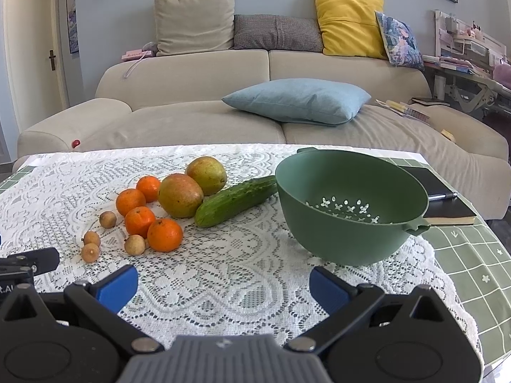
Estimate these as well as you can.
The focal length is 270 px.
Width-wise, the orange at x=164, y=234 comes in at 1.7 inches.
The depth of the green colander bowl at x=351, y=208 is 14.9 inches.
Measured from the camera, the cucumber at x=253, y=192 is 15.2 inches away.
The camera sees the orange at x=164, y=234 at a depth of 12.3 inches.
